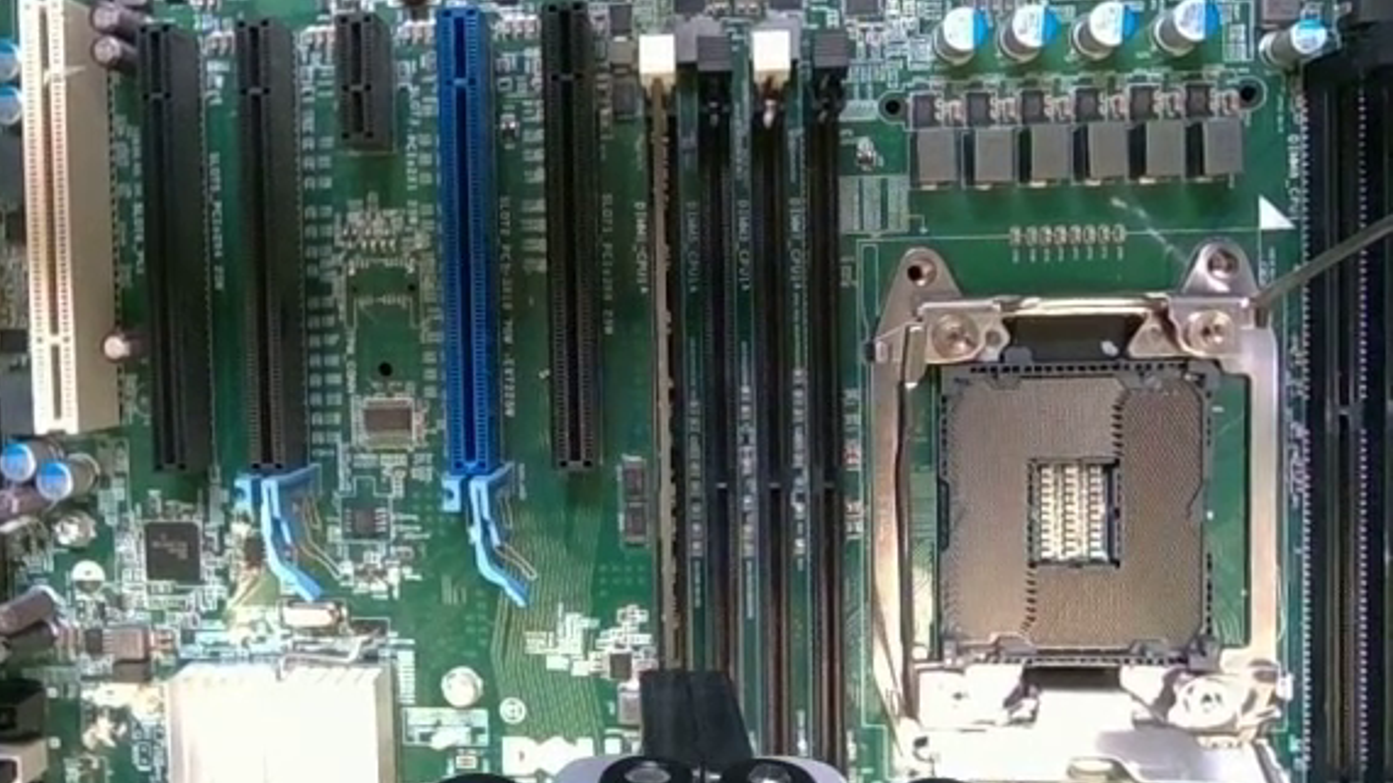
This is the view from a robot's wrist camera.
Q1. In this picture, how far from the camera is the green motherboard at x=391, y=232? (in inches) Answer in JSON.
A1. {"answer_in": 7.8}

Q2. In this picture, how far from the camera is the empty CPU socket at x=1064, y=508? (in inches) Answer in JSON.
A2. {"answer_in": 7.4}

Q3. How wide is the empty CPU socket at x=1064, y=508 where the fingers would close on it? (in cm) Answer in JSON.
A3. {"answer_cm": 4.8}

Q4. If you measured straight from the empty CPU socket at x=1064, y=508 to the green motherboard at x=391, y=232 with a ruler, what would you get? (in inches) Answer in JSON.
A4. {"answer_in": 5.7}

